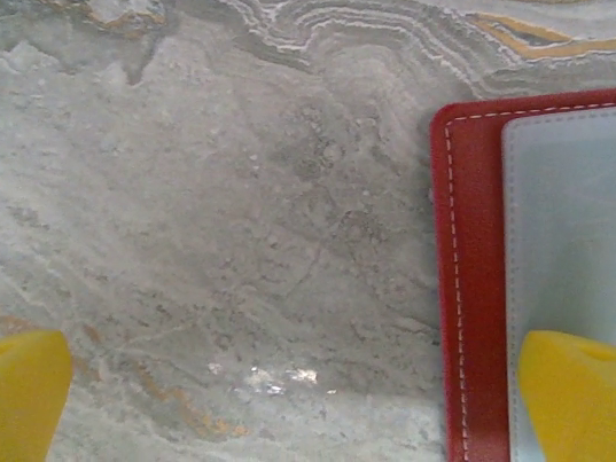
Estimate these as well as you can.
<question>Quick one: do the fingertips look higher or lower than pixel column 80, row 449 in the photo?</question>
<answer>The fingertips are higher in the photo.</answer>
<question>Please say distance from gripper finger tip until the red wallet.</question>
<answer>It's 6.1 cm.</answer>
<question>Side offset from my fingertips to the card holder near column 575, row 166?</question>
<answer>Something like 6.0 cm right.</answer>
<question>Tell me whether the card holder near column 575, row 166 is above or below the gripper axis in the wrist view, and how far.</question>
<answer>3.5 cm up in the tool frame.</answer>
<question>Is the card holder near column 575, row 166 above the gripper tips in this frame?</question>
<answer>Yes.</answer>
